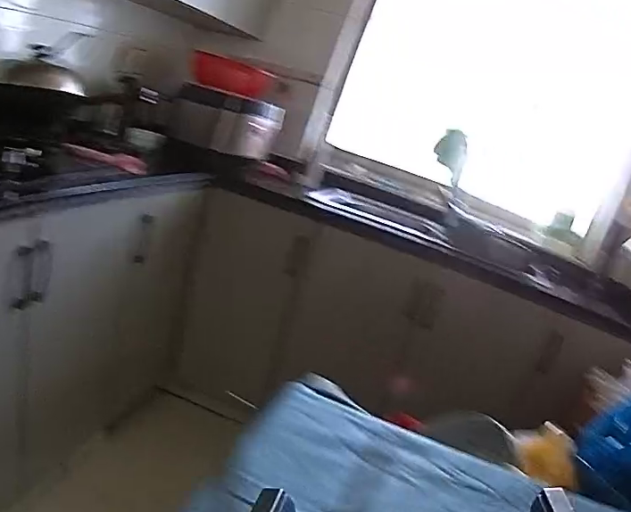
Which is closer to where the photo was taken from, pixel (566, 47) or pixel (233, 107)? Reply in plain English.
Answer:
In this photo, of pixel (566, 47) and pixel (233, 107), the one closer to the camera is pixel (233, 107).
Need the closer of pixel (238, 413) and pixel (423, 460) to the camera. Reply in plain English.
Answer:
Depth-wise, of pixel (238, 413) and pixel (423, 460), the nearer is pixel (423, 460).
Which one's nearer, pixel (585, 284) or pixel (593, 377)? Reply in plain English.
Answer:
Depth-wise, of pixel (585, 284) and pixel (593, 377), the nearer is pixel (593, 377).
